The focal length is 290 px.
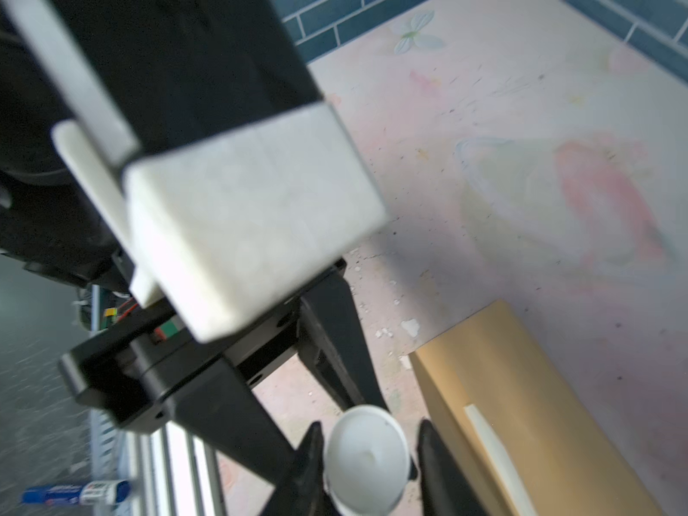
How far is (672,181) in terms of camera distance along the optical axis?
1.028 ft

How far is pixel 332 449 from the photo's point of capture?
0.080 meters

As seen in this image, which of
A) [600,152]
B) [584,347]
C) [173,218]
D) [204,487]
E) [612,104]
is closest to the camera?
[173,218]

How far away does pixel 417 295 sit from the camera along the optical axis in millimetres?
333

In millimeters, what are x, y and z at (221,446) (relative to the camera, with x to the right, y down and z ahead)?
(-36, 53, 87)

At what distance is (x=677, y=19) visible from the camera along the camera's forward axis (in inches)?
14.37

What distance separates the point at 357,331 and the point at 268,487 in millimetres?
279

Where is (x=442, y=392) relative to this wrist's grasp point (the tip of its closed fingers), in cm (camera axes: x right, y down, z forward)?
(9.5, 7.5, 19.3)

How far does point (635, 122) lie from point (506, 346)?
1.085 feet

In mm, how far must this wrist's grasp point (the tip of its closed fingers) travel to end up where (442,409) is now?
227

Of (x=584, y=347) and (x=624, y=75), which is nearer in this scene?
(x=584, y=347)

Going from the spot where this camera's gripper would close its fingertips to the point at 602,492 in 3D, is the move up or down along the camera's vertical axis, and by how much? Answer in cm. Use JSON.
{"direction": "down", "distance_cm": 13.5}

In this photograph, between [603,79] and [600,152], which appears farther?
[603,79]

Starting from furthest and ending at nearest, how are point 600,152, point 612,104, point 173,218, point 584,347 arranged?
point 612,104
point 600,152
point 584,347
point 173,218

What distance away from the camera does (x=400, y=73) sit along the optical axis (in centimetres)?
49.0

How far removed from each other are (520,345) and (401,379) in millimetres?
128

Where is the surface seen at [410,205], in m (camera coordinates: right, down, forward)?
(0.091, -0.064, 0.384)

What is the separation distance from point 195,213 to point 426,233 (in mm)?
347

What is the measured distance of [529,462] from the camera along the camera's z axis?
0.801ft

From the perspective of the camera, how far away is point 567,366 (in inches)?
10.56

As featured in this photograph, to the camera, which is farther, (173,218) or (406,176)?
(406,176)

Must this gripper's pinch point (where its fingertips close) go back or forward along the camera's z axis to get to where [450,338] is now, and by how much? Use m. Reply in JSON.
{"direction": "forward", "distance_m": 0.212}

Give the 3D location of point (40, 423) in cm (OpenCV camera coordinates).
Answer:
(-37.9, 19.4, 38.8)

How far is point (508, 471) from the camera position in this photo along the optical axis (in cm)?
24.5

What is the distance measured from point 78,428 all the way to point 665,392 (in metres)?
0.638

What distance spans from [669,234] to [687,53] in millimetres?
266

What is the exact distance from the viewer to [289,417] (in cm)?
31.6
